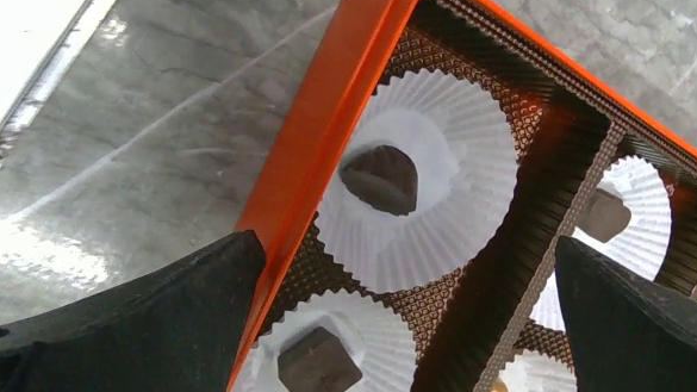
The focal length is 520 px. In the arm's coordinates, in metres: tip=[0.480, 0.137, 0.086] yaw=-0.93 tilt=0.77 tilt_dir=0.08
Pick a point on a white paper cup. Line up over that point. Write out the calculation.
White paper cup: pixel (433, 116)
Going straight down, the gripper lands at: (346, 198)
Gap right in the picture ≈ 0.034 m
Gap up in the picture ≈ 0.029 m
Picture right, in the arm's axes = (cos(yaw), sin(yaw)) = (cos(-0.93), sin(-0.93)) = (0.598, -0.802)
Picture up, in the arm's axes = (-sin(yaw), cos(yaw)) = (0.802, 0.598)
Move = gap right × picture right + gap up × picture up = 0.034 × (0.598, -0.802) + 0.029 × (0.802, 0.598) = (0.044, -0.010) m
New position = tip + move = (0.480, 0.137) + (0.044, -0.010) = (0.524, 0.127) m
Distance to move = √(0.044² + (-0.010)²) = 0.045 m
Already lined up (within 0.02 m)? 0.045 ≥ 0.02, so no
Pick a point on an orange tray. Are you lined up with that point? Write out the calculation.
Orange tray: pixel (559, 107)
Going straight down, the gripper lands at: (346, 198)
Gap right in the picture ≈ 0.085 m
Gap up in the picture ≈ 0.032 m
Picture right, in the arm's axes = (cos(yaw), sin(yaw)) = (cos(-0.93), sin(-0.93)) = (0.598, -0.802)
Picture up, in the arm's axes = (-sin(yaw), cos(yaw)) = (0.802, 0.598)
Move = gap right × picture right + gap up × picture up = 0.085 × (0.598, -0.802) + 0.032 × (0.802, 0.598) = (0.076, -0.049) m
New position = tip + move = (0.480, 0.137) + (0.076, -0.049) = (0.556, 0.088) m
Distance to move = √(0.076² + (-0.049)²) = 0.090 m
Lined up (within 0.02 m)? 0.090 ≥ 0.02, so no
